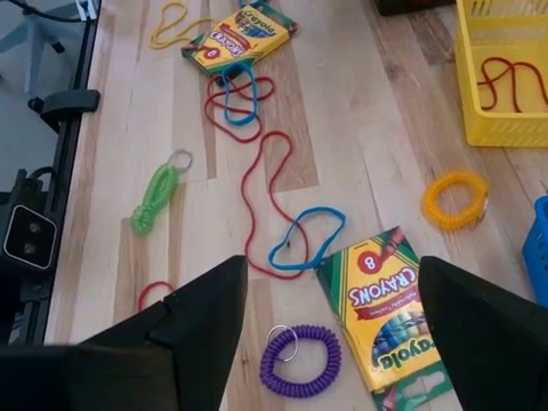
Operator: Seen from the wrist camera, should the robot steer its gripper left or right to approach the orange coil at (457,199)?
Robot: right
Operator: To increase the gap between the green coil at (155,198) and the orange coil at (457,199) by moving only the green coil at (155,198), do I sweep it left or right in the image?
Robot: left
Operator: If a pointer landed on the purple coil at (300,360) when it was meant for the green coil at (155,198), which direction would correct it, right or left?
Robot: left
